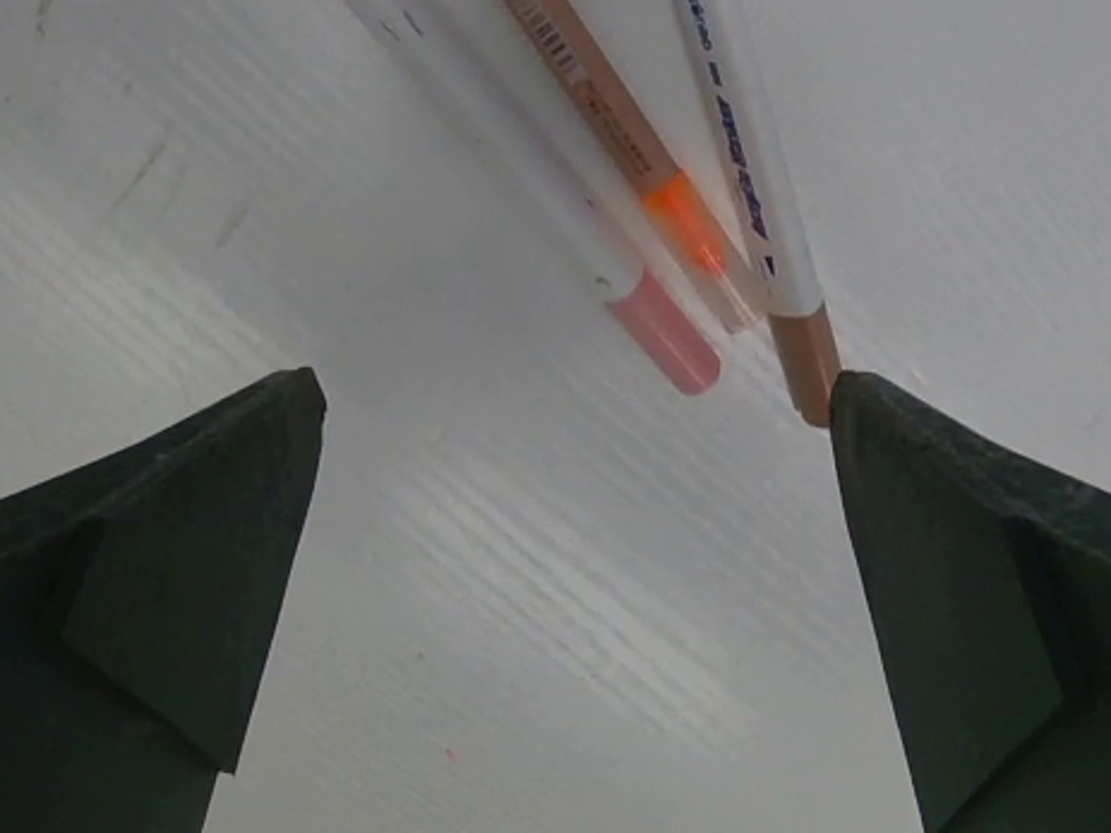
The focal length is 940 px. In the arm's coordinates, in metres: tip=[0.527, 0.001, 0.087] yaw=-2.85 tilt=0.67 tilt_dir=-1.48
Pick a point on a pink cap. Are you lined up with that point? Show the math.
Pink cap: at (649, 315)
Spot straight below the gripper: (540, 292)
Error right in the image: about 0.024 m
Error up in the image: about -0.005 m
Image right, in the arm's axes = (cos(yaw), sin(yaw)) = (cos(-2.85), sin(-2.85)) = (-0.958, -0.287)
Image up, in the arm's axes = (-sin(yaw), cos(yaw)) = (0.287, -0.958)
Move = error right * image right + error up * image up = 0.024 * (-0.958, -0.287) + (-0.005) * (0.287, -0.958) = (-0.024, -0.002) m
New position = tip + move = (0.527, 0.001) + (-0.024, -0.002) = (0.503, -0.001) m
Distance to move = sqrt((-0.024)^2 + (-0.002)^2) = 0.024 m
Lined up (within 0.02 m)? 0.024 >= 0.02, so no
